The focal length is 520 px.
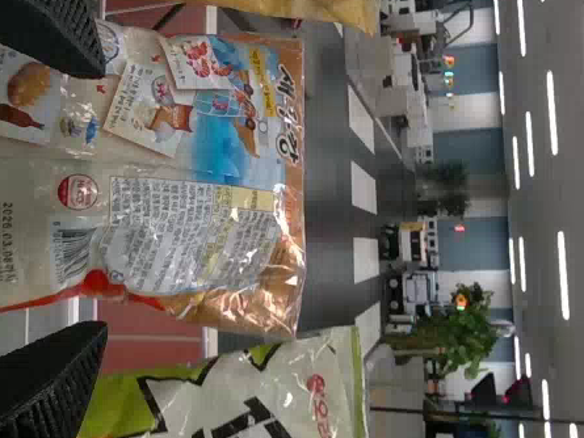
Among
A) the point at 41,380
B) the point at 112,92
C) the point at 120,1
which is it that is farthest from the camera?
the point at 120,1

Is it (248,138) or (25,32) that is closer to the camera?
(25,32)

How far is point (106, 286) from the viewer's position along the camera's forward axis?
0.244 meters

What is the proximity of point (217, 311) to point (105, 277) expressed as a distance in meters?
0.061

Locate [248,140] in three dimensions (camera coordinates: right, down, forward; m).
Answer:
(-0.022, -0.039, 0.260)

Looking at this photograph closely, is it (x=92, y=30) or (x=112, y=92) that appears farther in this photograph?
(x=112, y=92)

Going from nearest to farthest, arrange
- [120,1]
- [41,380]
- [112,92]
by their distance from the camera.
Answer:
[41,380], [112,92], [120,1]

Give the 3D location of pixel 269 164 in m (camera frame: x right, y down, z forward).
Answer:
(-0.011, -0.028, 0.267)

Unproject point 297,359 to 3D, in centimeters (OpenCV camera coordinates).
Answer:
(0.3, 7.7, 28.4)

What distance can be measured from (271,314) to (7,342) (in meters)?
0.152

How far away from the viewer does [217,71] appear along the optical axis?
259mm

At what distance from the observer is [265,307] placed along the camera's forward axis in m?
0.283

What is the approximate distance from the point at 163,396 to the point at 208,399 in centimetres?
2.2

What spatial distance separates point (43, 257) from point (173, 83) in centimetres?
9.6

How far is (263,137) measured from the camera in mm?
266

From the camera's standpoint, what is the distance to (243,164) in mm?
256

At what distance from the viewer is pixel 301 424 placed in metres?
0.268

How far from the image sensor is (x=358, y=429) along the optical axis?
11.06 inches

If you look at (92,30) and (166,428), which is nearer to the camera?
(92,30)

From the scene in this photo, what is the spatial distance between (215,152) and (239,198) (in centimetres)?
2.5

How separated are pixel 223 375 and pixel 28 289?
0.108m

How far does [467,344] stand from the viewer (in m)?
6.684

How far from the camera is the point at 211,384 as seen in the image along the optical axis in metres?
0.272
